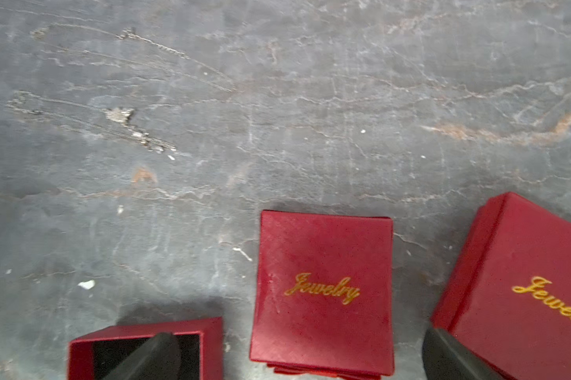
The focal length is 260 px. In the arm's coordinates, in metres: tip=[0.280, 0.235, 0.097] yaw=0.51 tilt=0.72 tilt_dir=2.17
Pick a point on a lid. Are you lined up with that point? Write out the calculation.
Lid: at (323, 292)
Spot straight below the gripper: (309, 313)
Gap right in the image ≈ 0.009 m
Gap up in the image ≈ 0.011 m
Image right, in the arm's axes = (cos(yaw), sin(yaw)) = (cos(0.51), sin(0.51)) = (0.873, 0.488)
Image up, in the arm's axes = (-sin(yaw), cos(yaw)) = (-0.488, 0.873)
Move = gap right · image right + gap up · image up = 0.009 · (0.873, 0.488) + 0.011 · (-0.488, 0.873) = (0.002, 0.014) m
New position = tip + move = (0.280, 0.235) + (0.002, 0.014) = (0.282, 0.249) m
Length of the move = √(0.002² + 0.014²) = 0.014 m
Lined up (within 0.02 m)? 0.014 < 0.02, so yes
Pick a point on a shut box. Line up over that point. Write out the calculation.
Shut box: at (555, 305)
Spot straight below the gripper: (309, 313)
Gap right in the image ≈ 0.128 m
Gap up in the image ≈ 0.009 m
Image right, in the arm's axes = (cos(yaw), sin(yaw)) = (cos(0.51), sin(0.51)) = (0.873, 0.488)
Image up, in the arm's axes = (-sin(yaw), cos(yaw)) = (-0.488, 0.873)
Move = gap right · image right + gap up · image up = 0.128 · (0.873, 0.488) + 0.009 · (-0.488, 0.873) = (0.107, 0.070) m
New position = tip + move = (0.280, 0.235) + (0.107, 0.070) = (0.387, 0.305) m
Length of the move = √(0.107² + 0.070²) = 0.128 m
Lined up before the move (within 0.02 m)? 0.128 ≥ 0.02, so no
